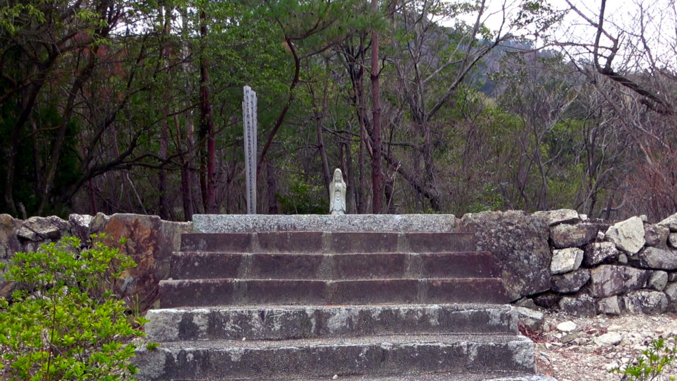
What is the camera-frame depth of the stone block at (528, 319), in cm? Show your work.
Edges: (514, 310), (544, 318)
Actual size across the line of sight ≈ 29.0 cm
Size in pixels = √((544 - 514)² + (318 - 310)²) = 31 px
Focal length ≈ 590 px
Distance from the camera = focal length · actual size / size in pixels = 590 · 29.0 / 31 = 551.9 cm
